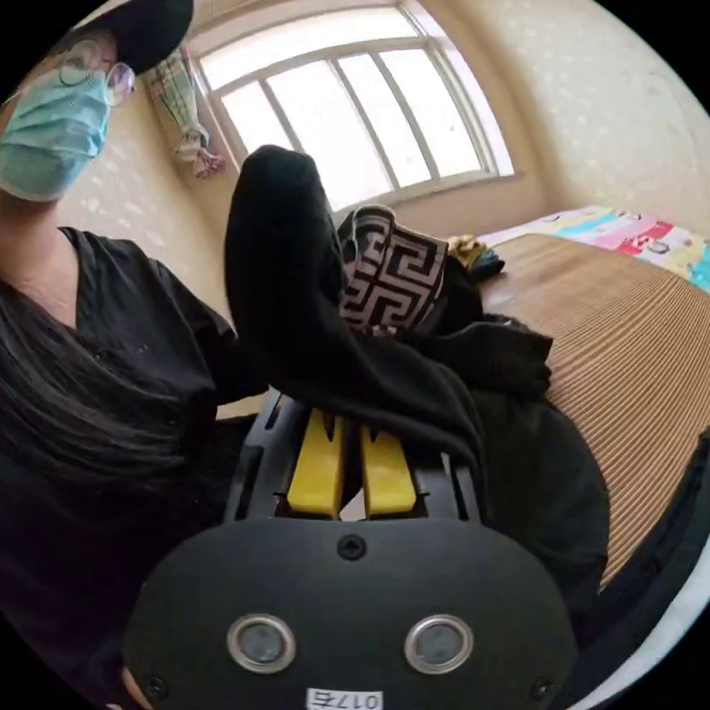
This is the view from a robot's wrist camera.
camera range to the surface at (x=515, y=272):
0.63 metres.
camera depth of the surface at (x=432, y=186):
1.31 metres.
which farther the surface at (x=415, y=171) or the surface at (x=527, y=244):
The surface at (x=415, y=171).
the surface at (x=558, y=369) / the surface at (x=515, y=272) distance:
0.45 metres.
